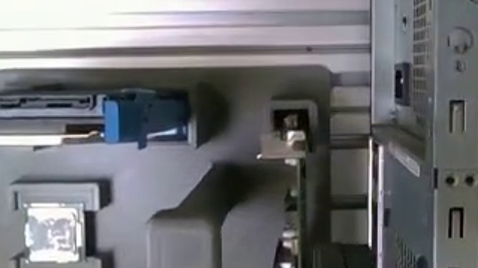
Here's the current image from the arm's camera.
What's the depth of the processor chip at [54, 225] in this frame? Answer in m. about 0.36 metres
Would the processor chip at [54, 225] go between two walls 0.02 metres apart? no
